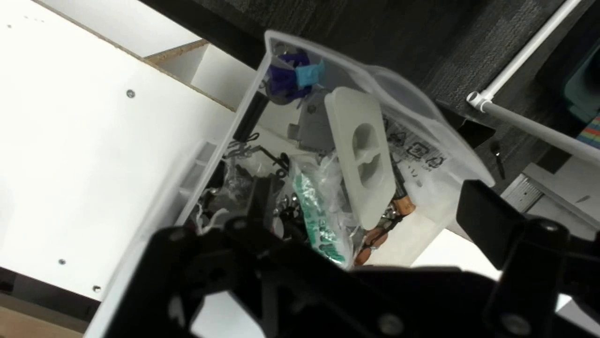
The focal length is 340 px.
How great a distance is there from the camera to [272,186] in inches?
5.88

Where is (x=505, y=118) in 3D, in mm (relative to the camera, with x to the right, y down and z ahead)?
(603, -155, 1017)

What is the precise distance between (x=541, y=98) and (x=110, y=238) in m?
1.335

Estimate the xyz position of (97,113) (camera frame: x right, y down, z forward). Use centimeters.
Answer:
(-19.5, -5.5, 32.9)

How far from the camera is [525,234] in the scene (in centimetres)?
10.8

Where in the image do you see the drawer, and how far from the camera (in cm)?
(413,101), 19.0 cm

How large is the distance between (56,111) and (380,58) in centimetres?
95.3

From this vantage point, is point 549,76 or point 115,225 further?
point 549,76

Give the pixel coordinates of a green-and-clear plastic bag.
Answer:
(323, 230)

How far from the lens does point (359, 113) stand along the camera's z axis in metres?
0.219

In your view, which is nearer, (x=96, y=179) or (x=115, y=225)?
(x=96, y=179)

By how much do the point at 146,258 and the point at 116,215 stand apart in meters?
0.325

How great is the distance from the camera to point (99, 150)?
13.58 inches

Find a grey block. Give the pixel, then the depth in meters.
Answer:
(315, 124), 0.220 meters

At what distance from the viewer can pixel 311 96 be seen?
21.3 cm

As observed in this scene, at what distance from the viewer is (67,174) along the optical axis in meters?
0.354

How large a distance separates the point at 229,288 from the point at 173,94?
25.7 cm

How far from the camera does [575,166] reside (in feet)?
3.721

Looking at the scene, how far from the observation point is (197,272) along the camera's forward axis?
109mm
